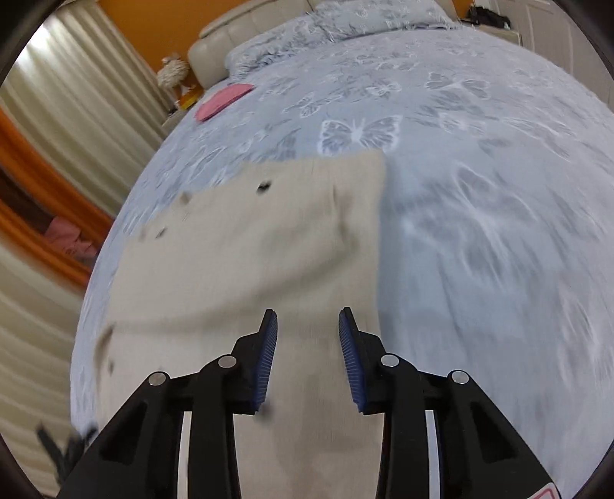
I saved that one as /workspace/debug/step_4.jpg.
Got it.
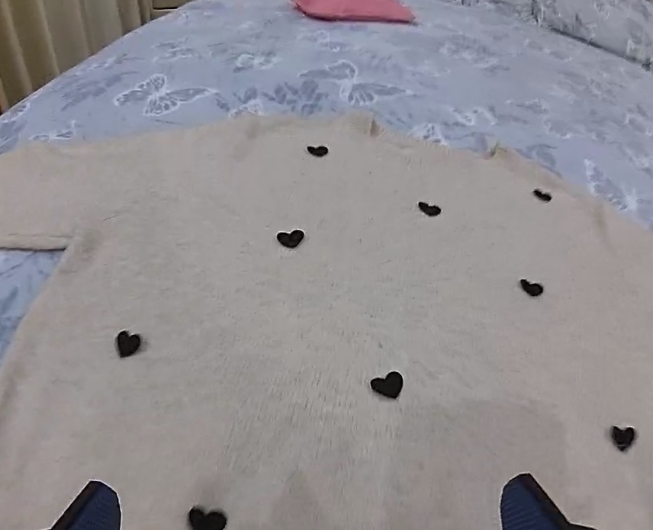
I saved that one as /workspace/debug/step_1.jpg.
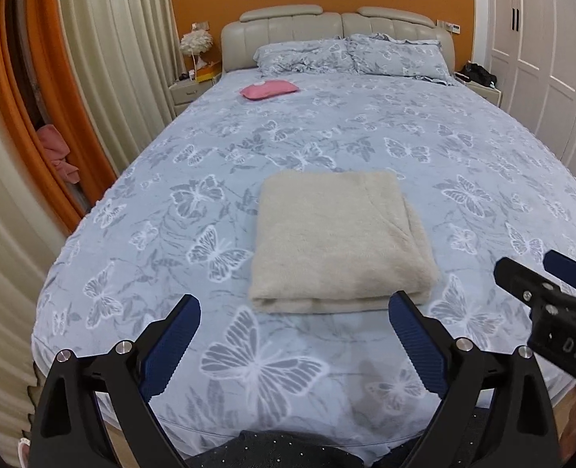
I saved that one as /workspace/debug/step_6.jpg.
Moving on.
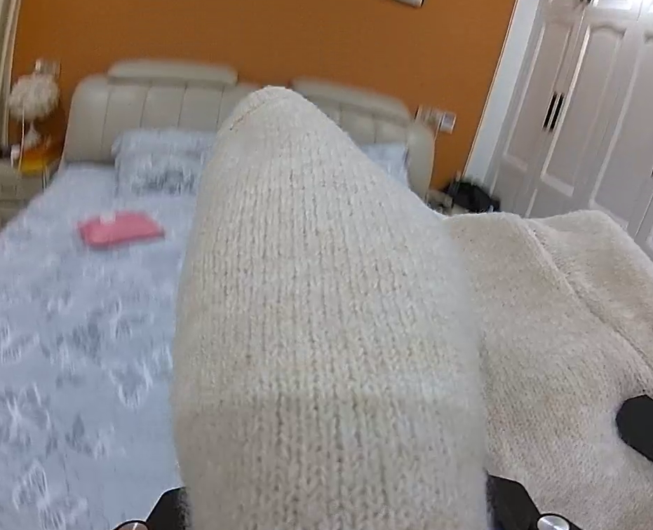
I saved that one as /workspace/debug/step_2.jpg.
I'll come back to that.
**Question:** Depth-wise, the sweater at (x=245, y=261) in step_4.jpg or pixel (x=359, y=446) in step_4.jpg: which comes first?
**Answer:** pixel (x=359, y=446) in step_4.jpg

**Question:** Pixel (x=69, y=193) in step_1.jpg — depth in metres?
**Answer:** 0.397

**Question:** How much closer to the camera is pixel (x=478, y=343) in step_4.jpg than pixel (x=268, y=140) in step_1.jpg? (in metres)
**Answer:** 0.330

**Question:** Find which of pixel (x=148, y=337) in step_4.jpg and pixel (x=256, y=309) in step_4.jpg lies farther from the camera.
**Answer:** pixel (x=148, y=337) in step_4.jpg

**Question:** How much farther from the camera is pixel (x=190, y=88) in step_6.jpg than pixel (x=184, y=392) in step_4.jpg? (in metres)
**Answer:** 1.579

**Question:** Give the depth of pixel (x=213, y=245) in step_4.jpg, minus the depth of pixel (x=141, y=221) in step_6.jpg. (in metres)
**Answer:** -0.180

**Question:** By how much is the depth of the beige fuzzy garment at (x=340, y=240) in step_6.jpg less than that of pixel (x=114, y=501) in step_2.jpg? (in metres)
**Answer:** 0.159

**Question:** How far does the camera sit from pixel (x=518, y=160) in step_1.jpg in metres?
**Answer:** 0.478

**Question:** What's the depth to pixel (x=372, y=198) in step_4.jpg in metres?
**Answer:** 0.229

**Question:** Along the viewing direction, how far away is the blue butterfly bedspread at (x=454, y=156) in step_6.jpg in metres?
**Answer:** 0.544

